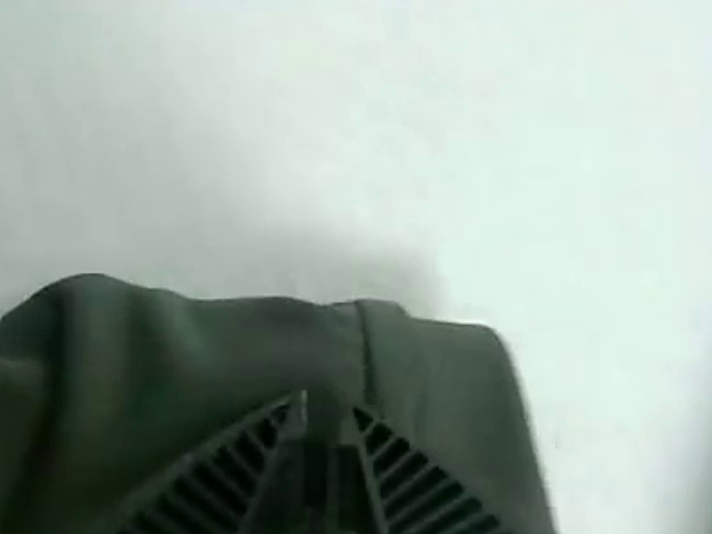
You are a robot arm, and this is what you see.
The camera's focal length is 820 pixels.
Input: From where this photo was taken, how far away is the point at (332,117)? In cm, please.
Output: 16.5 centimetres
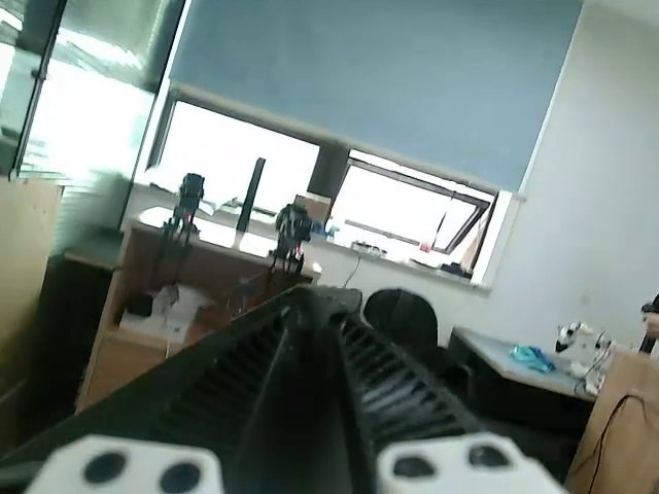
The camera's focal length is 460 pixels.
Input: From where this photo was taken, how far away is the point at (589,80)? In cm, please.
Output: 266.1 centimetres
